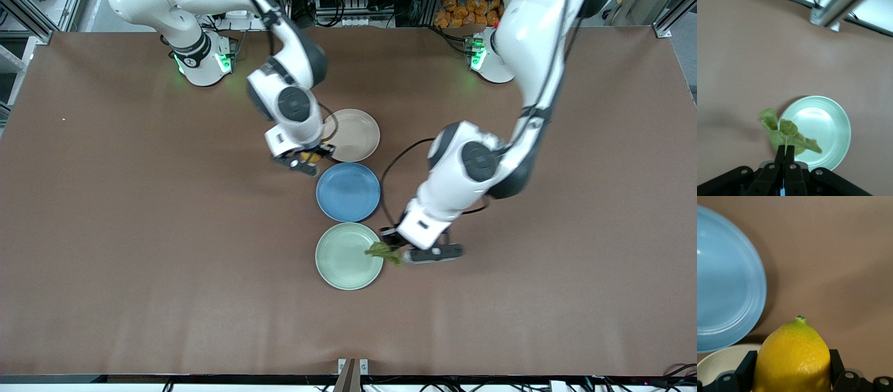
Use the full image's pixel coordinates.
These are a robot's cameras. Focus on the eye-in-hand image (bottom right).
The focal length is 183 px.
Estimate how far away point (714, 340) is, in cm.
26.3
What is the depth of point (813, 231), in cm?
24.9
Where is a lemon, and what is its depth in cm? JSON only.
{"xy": [791, 363], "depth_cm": 11.9}
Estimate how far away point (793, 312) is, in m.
0.283
